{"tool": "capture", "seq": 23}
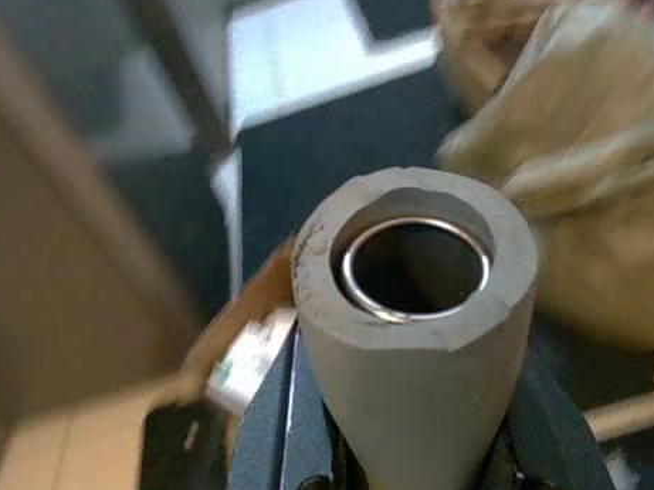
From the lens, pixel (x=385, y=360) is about 0.060m away.
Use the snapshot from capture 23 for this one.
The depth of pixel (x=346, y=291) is 0.065m.
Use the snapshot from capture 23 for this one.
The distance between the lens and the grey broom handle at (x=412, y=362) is 0.060m.
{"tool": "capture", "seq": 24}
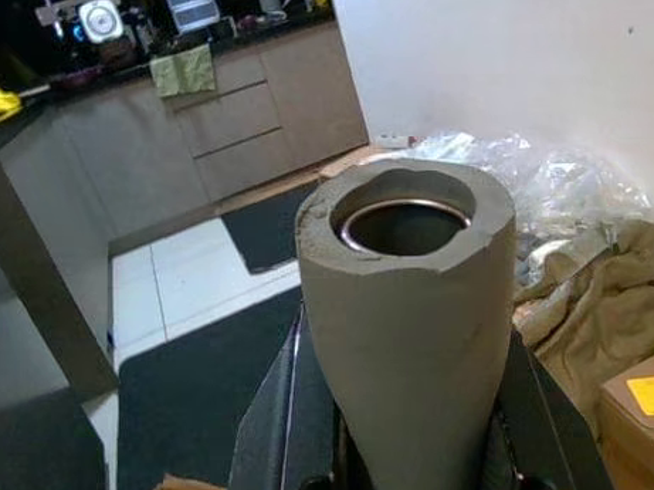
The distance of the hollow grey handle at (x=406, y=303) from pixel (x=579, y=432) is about 0.031m.
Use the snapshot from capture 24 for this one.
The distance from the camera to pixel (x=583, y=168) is 1.006m.
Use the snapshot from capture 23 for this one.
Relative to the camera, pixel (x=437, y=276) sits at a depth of 0.072m.
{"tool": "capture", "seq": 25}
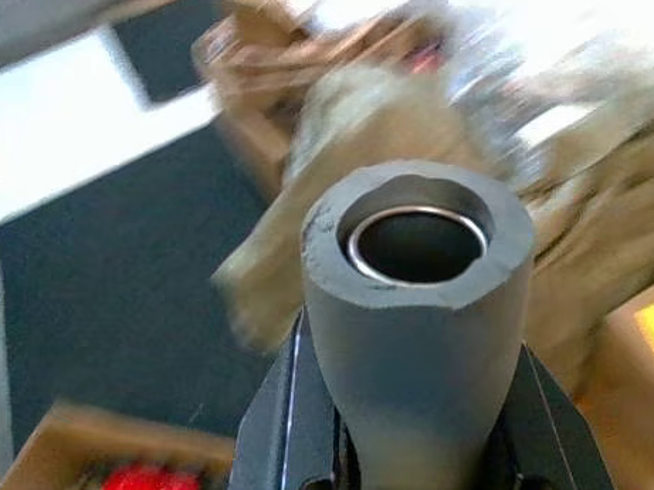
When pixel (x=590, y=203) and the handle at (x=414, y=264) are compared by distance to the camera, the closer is the handle at (x=414, y=264).
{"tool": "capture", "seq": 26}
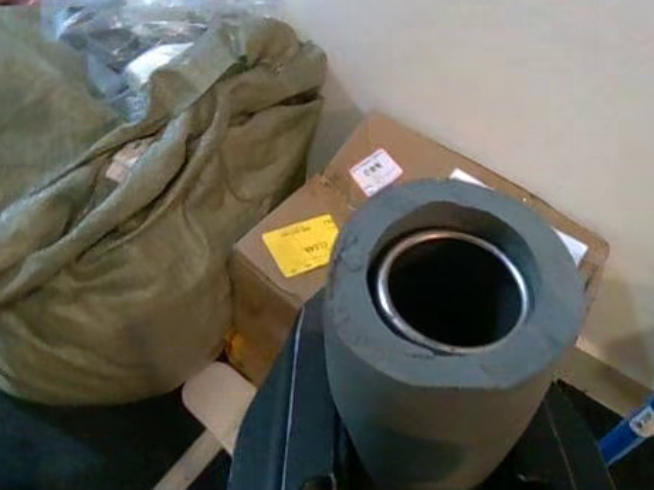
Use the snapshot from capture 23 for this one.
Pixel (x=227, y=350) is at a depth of 1.053m.
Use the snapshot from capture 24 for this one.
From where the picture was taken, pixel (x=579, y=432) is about 0.070m away.
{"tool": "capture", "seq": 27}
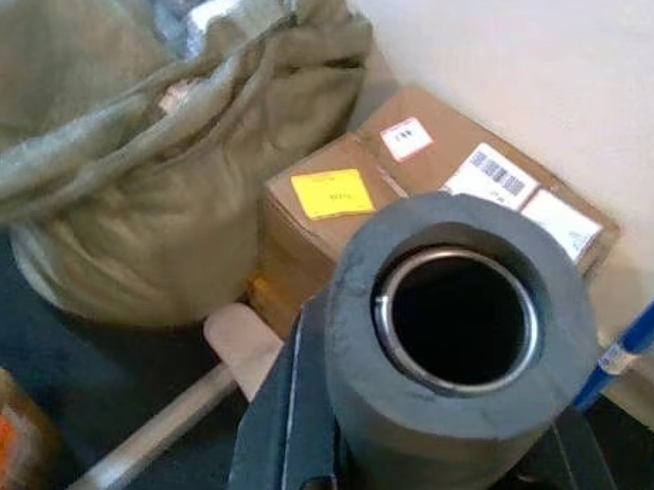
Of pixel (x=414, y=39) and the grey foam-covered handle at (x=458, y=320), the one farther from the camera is pixel (x=414, y=39).
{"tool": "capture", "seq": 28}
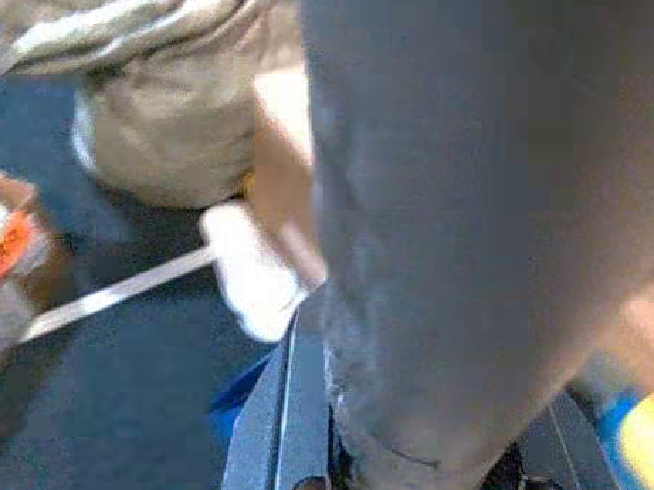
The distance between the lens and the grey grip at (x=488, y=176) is 0.048m.
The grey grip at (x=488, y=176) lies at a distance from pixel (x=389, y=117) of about 0.010m.
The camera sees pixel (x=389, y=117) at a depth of 0.050m.
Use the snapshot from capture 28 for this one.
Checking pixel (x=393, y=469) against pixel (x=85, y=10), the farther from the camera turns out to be pixel (x=85, y=10).
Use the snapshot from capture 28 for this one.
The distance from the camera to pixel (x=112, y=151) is 0.987m.
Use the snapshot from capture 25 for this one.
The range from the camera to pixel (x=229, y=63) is 1.050m.
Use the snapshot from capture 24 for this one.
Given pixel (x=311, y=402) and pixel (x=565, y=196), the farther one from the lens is pixel (x=565, y=196).
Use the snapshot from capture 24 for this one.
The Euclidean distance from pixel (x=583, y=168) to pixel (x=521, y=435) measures 1.049m.
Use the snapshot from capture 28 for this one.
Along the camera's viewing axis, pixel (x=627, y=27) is 0.042m out.
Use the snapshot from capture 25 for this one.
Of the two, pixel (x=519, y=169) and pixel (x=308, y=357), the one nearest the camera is pixel (x=308, y=357).
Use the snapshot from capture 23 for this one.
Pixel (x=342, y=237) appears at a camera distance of 0.070m.
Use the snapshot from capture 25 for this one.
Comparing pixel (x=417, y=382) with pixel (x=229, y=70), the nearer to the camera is pixel (x=417, y=382).
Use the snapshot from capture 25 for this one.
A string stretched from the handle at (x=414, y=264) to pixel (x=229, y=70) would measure 1.070m.
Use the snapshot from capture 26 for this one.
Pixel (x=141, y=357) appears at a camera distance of 0.710m.
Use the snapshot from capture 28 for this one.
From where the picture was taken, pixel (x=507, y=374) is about 0.065m away.
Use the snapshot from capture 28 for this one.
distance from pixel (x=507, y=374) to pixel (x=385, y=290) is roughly 0.017m
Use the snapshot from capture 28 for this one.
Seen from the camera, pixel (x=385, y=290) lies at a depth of 0.064m.
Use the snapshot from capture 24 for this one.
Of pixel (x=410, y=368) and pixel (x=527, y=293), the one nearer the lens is pixel (x=410, y=368).
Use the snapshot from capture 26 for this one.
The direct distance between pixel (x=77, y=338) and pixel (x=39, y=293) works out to 0.072m.
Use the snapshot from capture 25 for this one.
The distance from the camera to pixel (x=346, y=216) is 0.068m.
